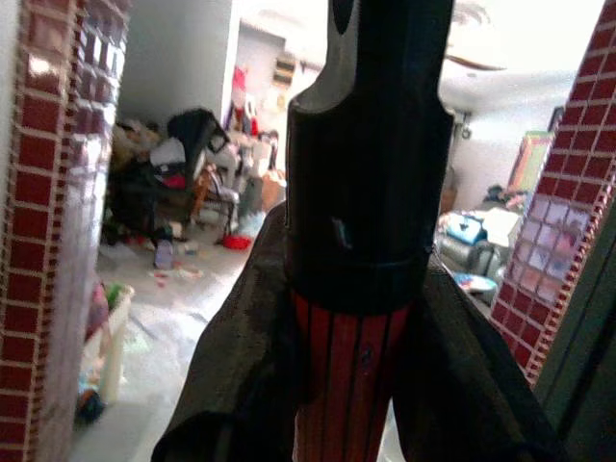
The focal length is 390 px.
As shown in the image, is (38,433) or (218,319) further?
(38,433)

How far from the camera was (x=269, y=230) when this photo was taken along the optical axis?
8.1 centimetres

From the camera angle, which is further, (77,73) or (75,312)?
(75,312)

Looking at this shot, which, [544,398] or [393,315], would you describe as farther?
[544,398]

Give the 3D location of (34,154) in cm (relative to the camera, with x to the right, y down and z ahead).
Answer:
(-36.3, -9.7, 51.1)

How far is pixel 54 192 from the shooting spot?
0.529 m

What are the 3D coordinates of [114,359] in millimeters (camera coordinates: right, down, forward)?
(-630, 414, 1243)

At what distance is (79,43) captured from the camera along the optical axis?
52.1 centimetres

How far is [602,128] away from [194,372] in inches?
35.63

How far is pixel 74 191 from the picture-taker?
56.4 cm

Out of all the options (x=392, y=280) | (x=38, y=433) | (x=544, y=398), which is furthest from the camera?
(x=544, y=398)

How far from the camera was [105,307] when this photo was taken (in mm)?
1015

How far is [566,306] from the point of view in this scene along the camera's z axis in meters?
0.741

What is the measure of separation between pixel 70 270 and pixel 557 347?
34.83 inches

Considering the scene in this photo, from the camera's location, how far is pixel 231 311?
6.2 cm

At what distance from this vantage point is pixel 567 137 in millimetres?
807

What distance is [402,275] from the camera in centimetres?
6.1

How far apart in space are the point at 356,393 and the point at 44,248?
60.3 cm

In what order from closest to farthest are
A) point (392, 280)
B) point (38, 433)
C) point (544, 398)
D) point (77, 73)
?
point (392, 280)
point (77, 73)
point (38, 433)
point (544, 398)

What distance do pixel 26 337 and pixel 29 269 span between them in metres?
0.106

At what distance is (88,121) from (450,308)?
0.635 metres

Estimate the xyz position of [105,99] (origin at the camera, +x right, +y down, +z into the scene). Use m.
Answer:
(-0.331, -0.206, 0.626)
